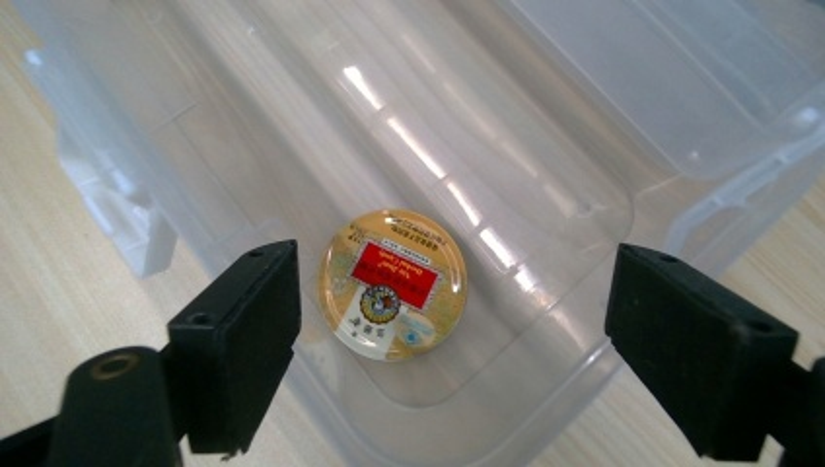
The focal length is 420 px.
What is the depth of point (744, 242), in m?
0.23
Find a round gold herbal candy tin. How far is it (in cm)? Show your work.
Position in the image: (394, 269)
Edge pixels: (393, 211), (393, 360)
Size in the image = 360 − 211 = 149 px
Actual size ≈ 7.2 cm
Depth = focal length × actual size ÷ size in the image = 420 × 7.2 ÷ 149 = 20.3 cm
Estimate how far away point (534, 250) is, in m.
0.23
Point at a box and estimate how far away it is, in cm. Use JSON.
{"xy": [582, 125], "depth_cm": 24.5}
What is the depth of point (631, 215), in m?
0.23
